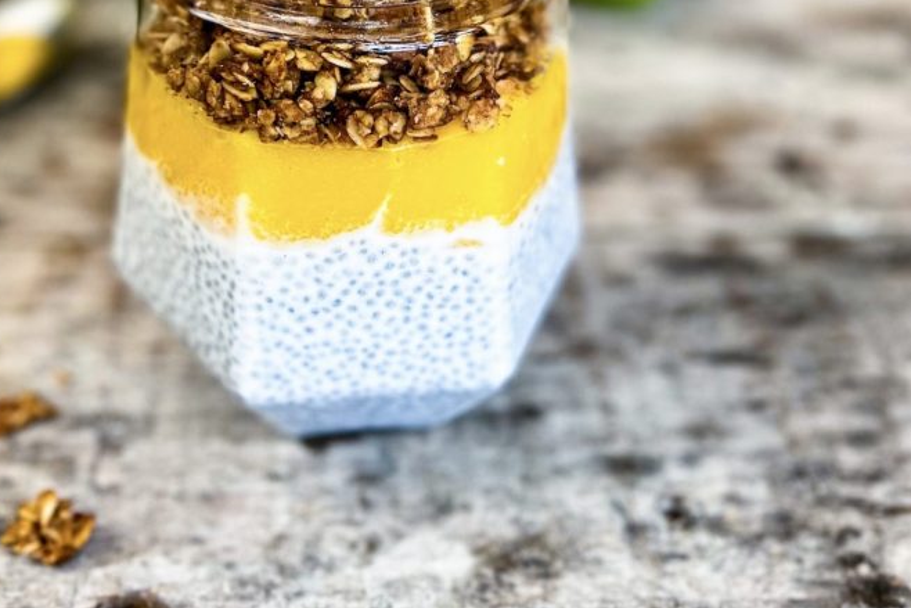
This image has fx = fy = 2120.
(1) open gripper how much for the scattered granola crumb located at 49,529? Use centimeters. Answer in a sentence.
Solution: A grasp on the scattered granola crumb located at 49,529 requires a jaw opening of about 1.8cm.
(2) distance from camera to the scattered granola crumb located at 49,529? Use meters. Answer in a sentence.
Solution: The estimated depth of the scattered granola crumb located at 49,529 from the camera is 0.388m.
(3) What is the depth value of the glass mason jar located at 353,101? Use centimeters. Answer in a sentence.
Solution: From the viewpoint of this photo, the glass mason jar located at 353,101 is 37.0cm away.
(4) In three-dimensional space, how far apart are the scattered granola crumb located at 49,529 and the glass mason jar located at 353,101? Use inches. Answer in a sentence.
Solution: Taking depth into account, the scattered granola crumb located at 49,529 and the glass mason jar located at 353,101 are 3.9in apart.
